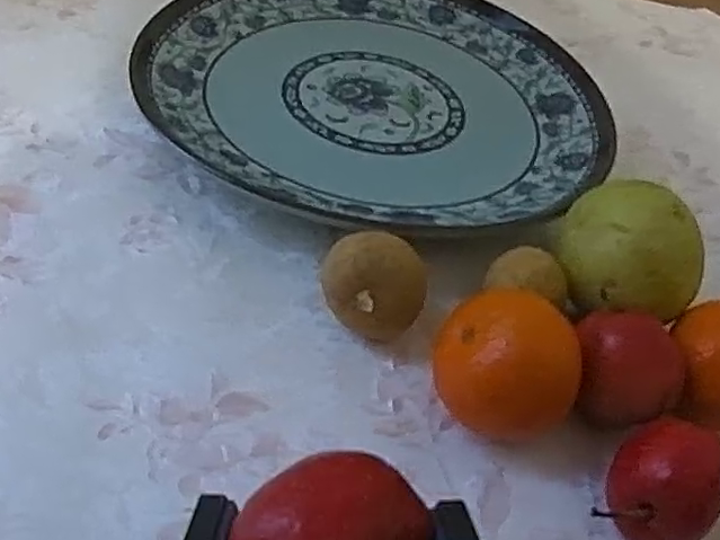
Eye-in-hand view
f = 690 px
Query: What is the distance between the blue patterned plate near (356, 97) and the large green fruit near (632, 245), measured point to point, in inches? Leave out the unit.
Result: 4.8
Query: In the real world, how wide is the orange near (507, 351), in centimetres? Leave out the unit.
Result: 3.5
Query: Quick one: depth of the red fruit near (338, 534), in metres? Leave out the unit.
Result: 0.101
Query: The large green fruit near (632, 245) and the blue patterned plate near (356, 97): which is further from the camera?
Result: blue patterned plate
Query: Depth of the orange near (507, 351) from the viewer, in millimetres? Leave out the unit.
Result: 147
